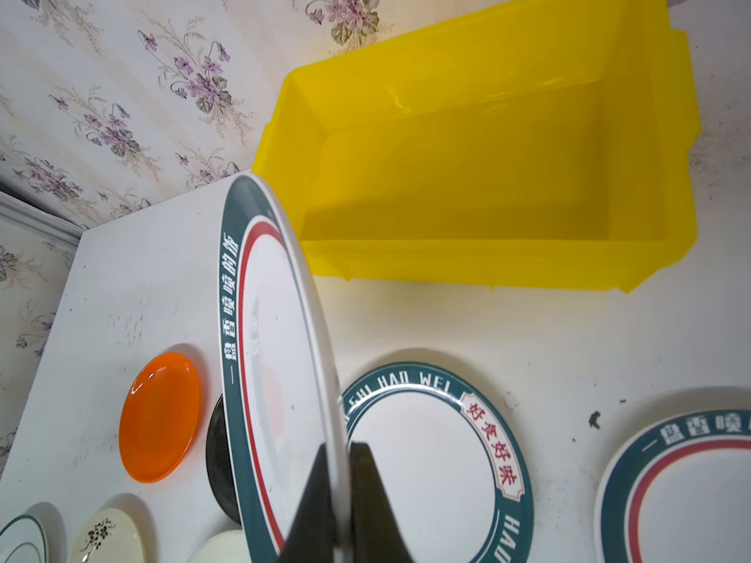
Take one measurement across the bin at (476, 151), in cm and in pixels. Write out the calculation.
Actual size ≈ 36.9 cm
Edges: (260, 145), (690, 145)
Size in the image = 690 − 260 = 430 px
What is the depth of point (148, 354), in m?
0.497
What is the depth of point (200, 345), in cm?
45.6
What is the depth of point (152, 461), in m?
0.410
